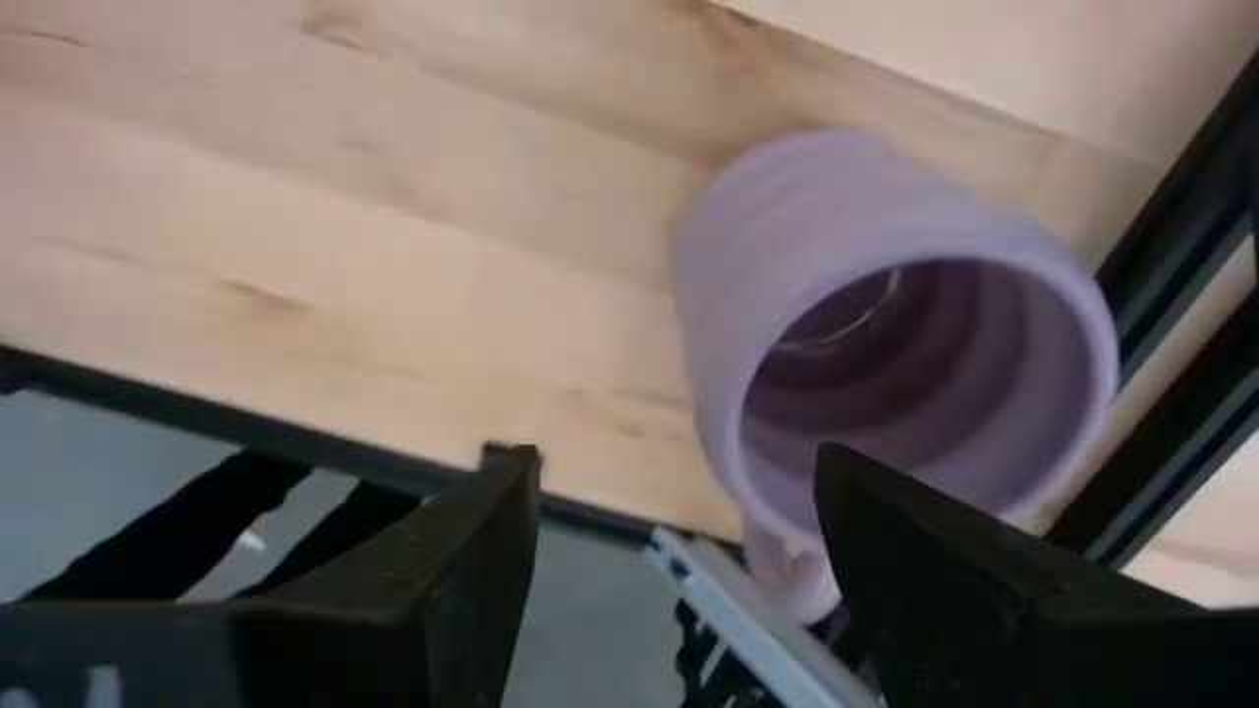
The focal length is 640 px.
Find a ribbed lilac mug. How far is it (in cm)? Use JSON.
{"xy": [854, 236], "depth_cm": 12.2}
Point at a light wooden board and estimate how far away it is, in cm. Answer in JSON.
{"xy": [347, 193], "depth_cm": 21.3}
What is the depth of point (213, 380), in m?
0.248
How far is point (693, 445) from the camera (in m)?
0.257
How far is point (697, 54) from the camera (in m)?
0.191
